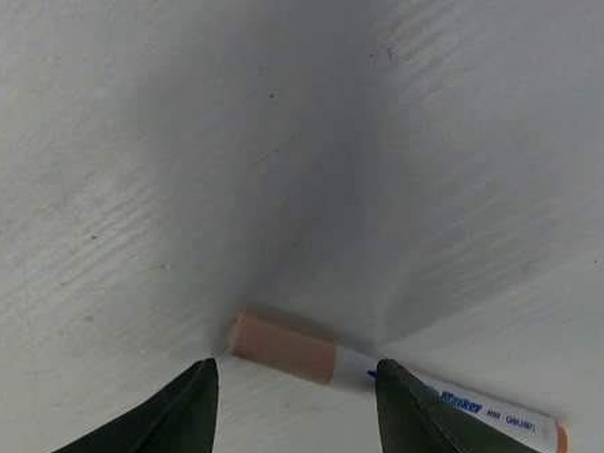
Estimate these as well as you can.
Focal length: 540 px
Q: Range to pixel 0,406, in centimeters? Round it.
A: 16
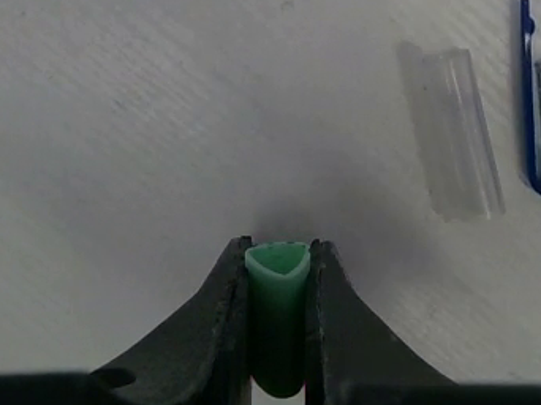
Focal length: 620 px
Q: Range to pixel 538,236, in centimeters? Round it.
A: 15
